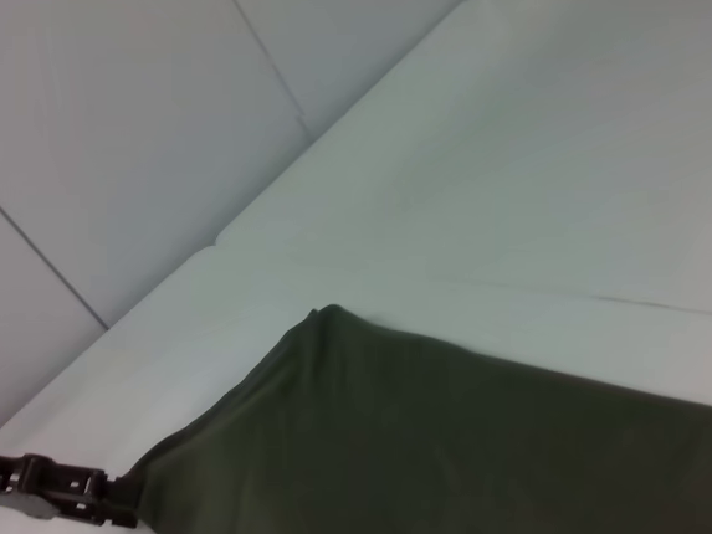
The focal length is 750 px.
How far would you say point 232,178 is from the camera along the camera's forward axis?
98.6cm

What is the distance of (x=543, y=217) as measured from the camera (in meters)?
0.612

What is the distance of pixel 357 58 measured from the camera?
108.5cm

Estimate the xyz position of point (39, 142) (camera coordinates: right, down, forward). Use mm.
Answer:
(-347, -137, 828)

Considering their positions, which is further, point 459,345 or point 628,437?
point 459,345

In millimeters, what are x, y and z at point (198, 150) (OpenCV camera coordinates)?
(-199, -147, 949)

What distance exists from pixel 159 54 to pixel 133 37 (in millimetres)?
35

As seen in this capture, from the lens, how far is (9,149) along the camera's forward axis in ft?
2.656

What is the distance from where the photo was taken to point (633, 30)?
80.3 centimetres

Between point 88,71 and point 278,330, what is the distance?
396 millimetres

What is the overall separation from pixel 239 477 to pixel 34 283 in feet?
1.420

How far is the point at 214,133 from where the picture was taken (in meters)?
0.959

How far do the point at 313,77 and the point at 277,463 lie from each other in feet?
2.130

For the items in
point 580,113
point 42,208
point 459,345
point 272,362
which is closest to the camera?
point 459,345

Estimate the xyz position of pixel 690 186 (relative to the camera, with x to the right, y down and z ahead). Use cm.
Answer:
(24.2, -5.8, 55.0)

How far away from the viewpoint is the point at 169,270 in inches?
37.22

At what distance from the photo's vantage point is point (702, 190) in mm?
540

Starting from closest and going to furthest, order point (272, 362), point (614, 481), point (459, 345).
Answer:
point (614, 481)
point (459, 345)
point (272, 362)

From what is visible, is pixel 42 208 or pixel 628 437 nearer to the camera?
pixel 628 437

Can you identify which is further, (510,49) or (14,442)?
(510,49)

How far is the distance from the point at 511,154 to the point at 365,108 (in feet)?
1.180

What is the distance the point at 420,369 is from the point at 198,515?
0.610ft

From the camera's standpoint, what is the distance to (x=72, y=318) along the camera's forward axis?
0.880 m
